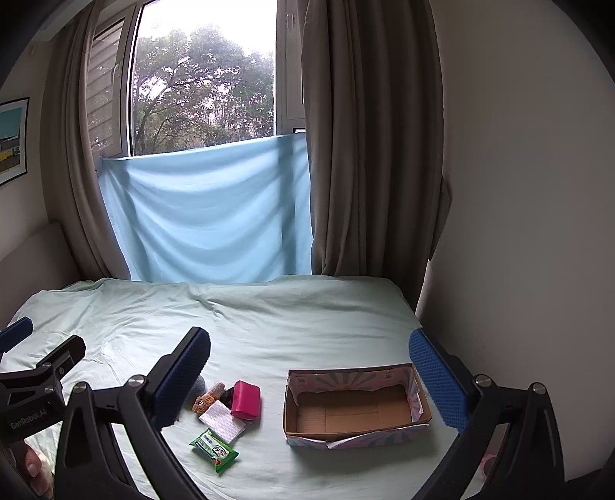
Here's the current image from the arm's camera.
The distance between the lens and the pouch at column 246, row 400 is 0.476 meters.
In this image, the depth of the empty patterned cardboard box at column 354, row 408 is roughly 0.475 meters.
Along the camera's viewing axis, point column 380, row 65 is 0.619 meters out.
The distance between the lens and point column 376, row 194 is 0.931 meters.
Of point column 293, row 92 and point column 210, row 391, the one sitting further away is point column 293, row 92.
The camera is separated from point column 408, row 233 by 1.014 meters.
